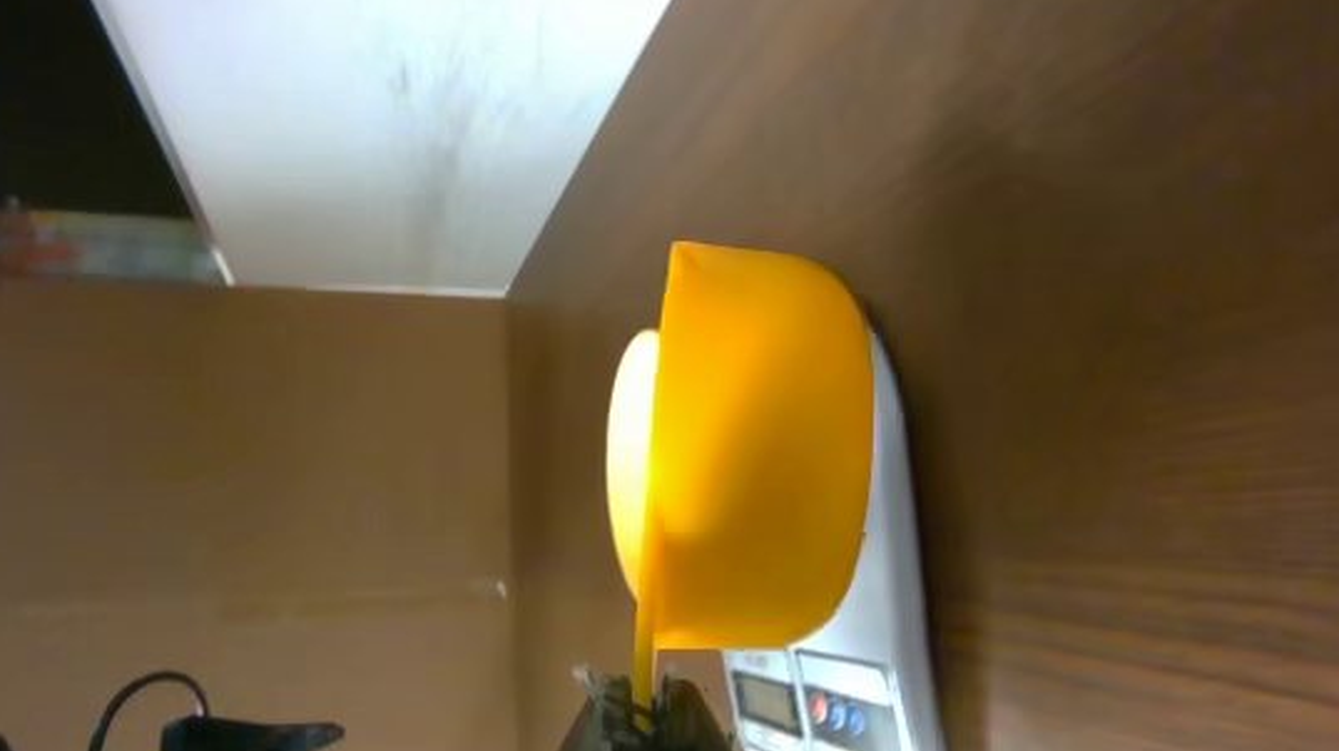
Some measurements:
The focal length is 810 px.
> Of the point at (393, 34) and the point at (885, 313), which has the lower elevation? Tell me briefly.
The point at (885, 313) is lower.
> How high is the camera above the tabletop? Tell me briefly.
The camera is at 20.3 cm.
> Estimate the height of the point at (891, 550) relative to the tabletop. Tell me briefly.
It's 2.0 cm up.
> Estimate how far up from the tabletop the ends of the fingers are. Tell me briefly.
I'd estimate 17.0 cm.
